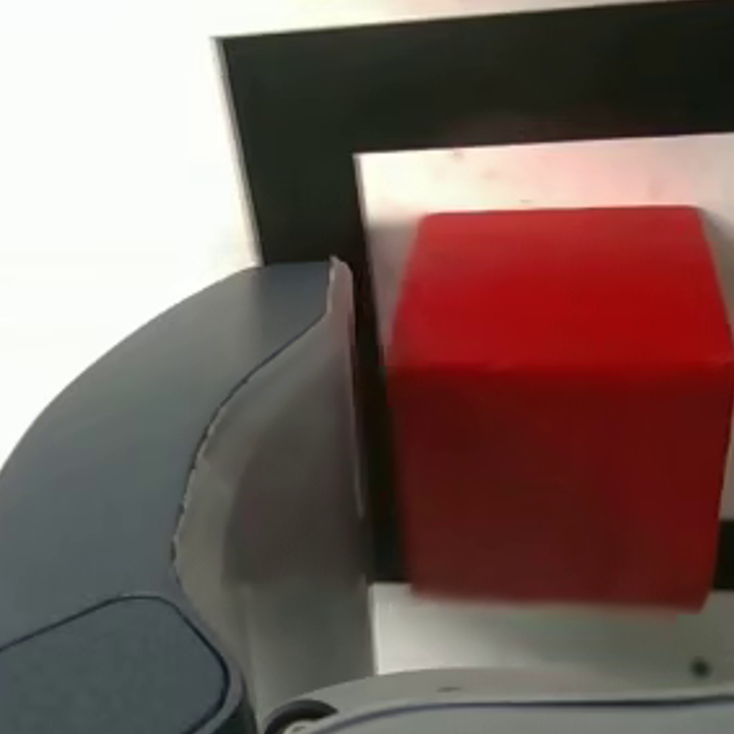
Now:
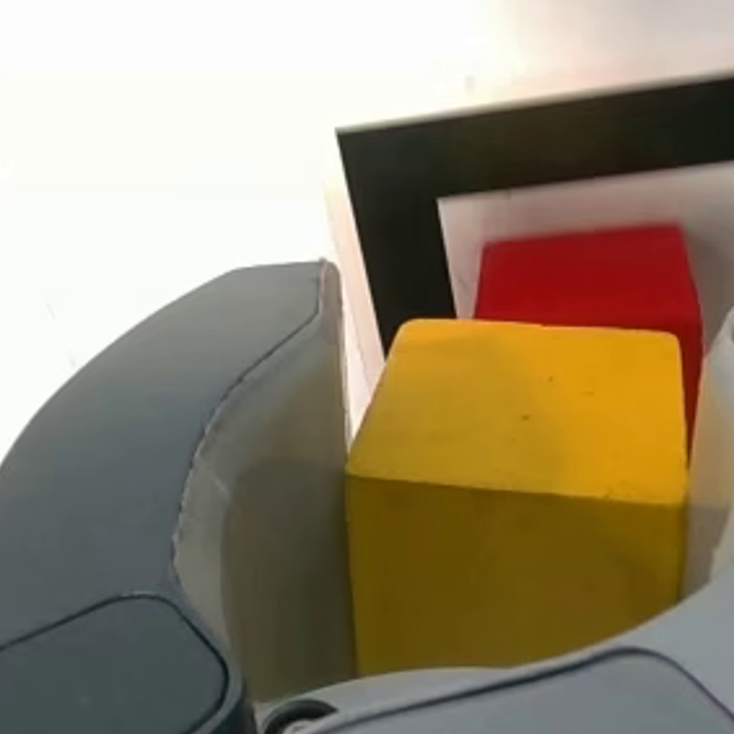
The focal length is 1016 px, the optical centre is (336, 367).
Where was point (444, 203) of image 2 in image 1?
[367, 161]
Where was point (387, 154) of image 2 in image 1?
[292, 81]
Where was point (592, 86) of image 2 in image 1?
out of view
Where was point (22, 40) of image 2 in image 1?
out of view
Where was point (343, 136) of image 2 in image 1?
[228, 50]
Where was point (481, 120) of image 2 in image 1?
[427, 38]
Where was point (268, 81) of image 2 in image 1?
out of view
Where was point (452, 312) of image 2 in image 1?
[373, 311]
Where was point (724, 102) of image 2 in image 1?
out of view
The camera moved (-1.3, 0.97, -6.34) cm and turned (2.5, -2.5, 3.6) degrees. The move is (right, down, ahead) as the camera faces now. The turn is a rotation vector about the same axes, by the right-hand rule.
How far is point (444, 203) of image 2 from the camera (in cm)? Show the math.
Same point in image 1: (367, 161)
Lens distortion: small
With the camera's turn undone = (367, 161) rotated by (-2.5, 2.5, -3.6) degrees = (399, 203)
Disparity in x = 399 - 444 = -45 px
Pixels from centre = 399 - 336 = 63 px
Depth = (focal length * move right - pixels from centre * move ahead) / disparity = (1016 * (-1.3) - 63 * (-6.34)) / (-45) = (-1320.8 - (-399.42)) / (-45) = -921.38 / (-45) = 20.5 cm
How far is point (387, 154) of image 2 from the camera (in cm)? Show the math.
Same point in image 1: (292, 81)
Lens distortion: small
With the camera's turn undone = (292, 81) rotated by (-2.5, 2.5, -3.6) degrees = (320, 130)
Disparity in x = 320 - 387 = -67 px
Pixels from centre = 320 - 336 = -16 px
Depth = (focal length * move right - pixels from centre * move ahead) / disparity = (1016 * (-1.3) - (-16) * (-6.34)) / (-67) = (-1320.8 - 101.44) / (-67) = -1422.24 / (-67) = 21.2 cm
